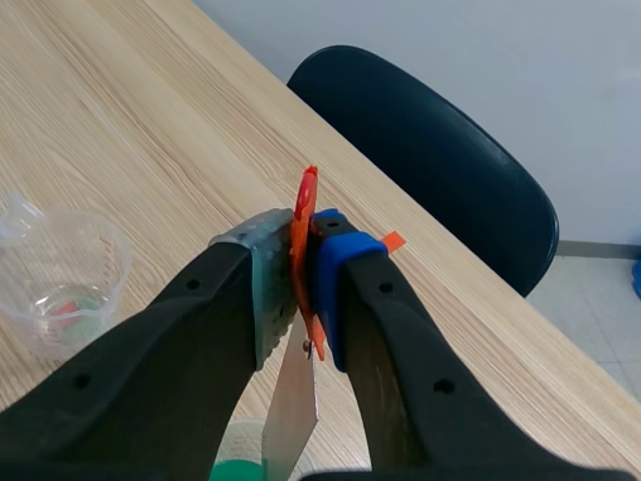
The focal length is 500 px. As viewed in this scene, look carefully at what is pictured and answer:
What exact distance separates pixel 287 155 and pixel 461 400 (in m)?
0.556

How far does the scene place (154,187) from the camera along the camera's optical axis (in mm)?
522

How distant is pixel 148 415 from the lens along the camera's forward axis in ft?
0.235

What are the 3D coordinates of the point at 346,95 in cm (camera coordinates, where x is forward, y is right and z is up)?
(66.9, 3.6, 20.0)

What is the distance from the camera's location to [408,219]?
58.8 centimetres

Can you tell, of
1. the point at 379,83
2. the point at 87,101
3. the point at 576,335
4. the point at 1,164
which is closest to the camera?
the point at 1,164

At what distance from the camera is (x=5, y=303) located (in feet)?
1.139

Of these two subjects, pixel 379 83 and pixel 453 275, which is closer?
pixel 453 275

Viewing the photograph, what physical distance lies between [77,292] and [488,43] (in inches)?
35.82

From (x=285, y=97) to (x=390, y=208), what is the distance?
0.723 ft

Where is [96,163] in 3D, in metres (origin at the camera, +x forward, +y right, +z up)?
(0.521, -0.232, 0.080)

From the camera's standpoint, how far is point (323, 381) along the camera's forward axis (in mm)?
438

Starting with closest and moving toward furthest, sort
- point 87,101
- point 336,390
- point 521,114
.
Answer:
point 336,390 → point 87,101 → point 521,114

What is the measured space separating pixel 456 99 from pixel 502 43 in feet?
0.511

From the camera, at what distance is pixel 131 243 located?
1.561 ft

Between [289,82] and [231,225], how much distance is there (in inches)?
11.07

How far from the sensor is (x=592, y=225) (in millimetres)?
1546

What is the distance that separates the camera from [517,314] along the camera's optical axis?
538 millimetres

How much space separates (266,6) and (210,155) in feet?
1.491

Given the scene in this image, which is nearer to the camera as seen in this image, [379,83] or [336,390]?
[336,390]

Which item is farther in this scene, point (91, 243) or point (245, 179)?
point (245, 179)

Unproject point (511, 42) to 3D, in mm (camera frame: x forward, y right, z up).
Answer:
(992, 401, 417)

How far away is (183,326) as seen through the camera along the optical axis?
79 millimetres
